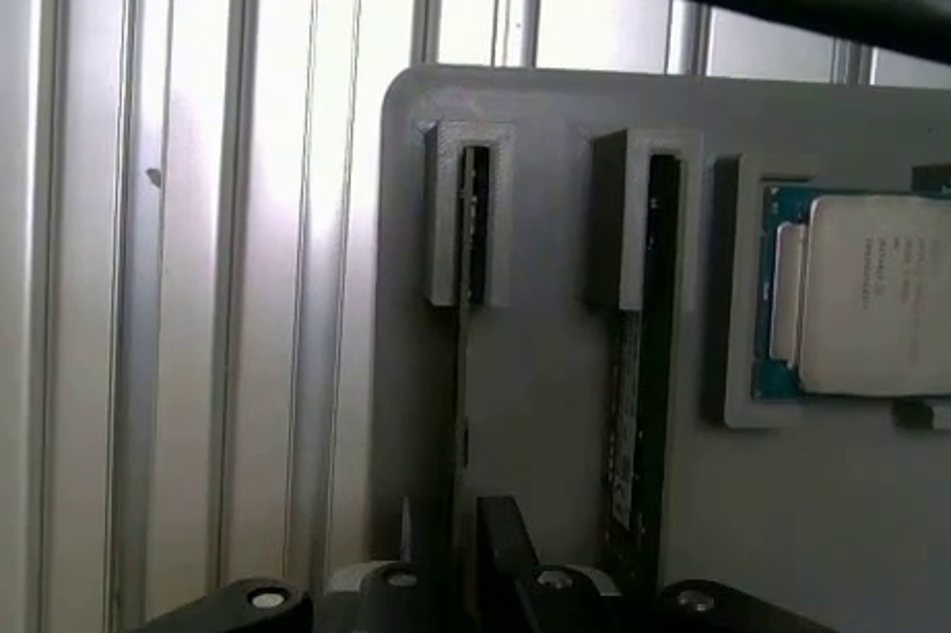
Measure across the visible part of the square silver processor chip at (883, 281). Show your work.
True span ≈ 4.2 cm
Endpoints: (877, 394), (888, 196)
Span in the image = √((888 - 877)² + (394 - 196)²) = 198 px
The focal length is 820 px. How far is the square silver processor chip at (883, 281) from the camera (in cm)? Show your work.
Distance from the camera = focal length · true span / span in the image = 820 · 4.2 / 198 = 17.4 cm
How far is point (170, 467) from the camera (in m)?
0.184
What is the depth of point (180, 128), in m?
0.178
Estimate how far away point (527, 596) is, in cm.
10.4
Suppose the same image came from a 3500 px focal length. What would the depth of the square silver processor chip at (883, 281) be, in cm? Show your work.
Distance from the camera = focal length · true span / span in the image = 3500 · 4.2 / 198 = 74.2 cm
